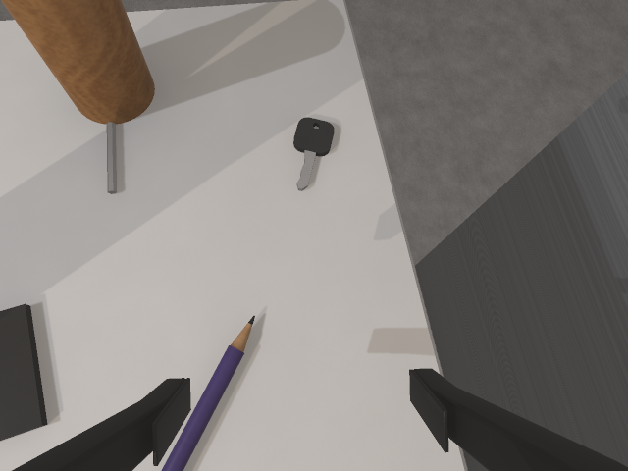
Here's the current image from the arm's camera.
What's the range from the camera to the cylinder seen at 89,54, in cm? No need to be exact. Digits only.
19
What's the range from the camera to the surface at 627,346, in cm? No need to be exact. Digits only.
48
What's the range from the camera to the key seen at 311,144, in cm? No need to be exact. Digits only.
23
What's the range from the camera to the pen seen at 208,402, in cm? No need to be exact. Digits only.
18
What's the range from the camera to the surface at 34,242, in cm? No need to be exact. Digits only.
21
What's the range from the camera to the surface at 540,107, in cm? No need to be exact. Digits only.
130
